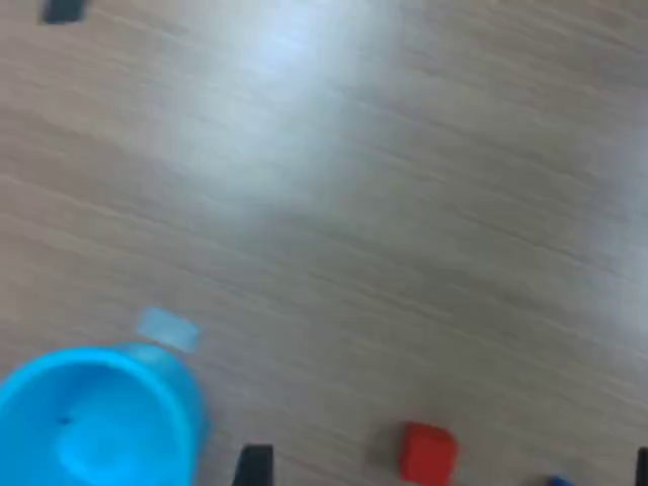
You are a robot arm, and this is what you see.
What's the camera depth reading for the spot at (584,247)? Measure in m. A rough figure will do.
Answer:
0.36 m.
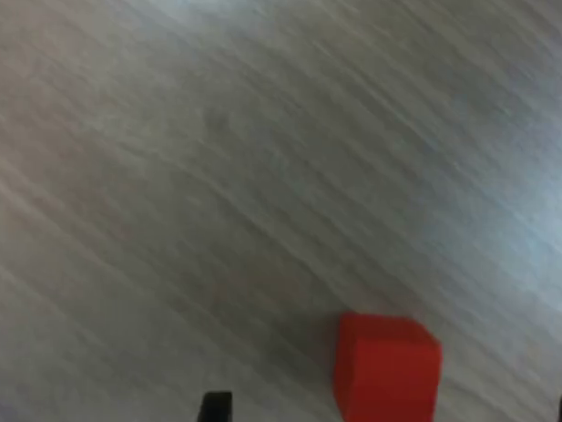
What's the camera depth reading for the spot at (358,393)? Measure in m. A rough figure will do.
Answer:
0.16 m.
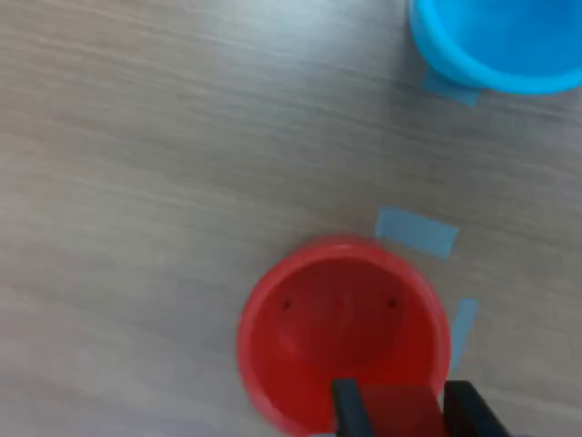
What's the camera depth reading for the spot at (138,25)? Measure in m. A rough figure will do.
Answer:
0.31 m.
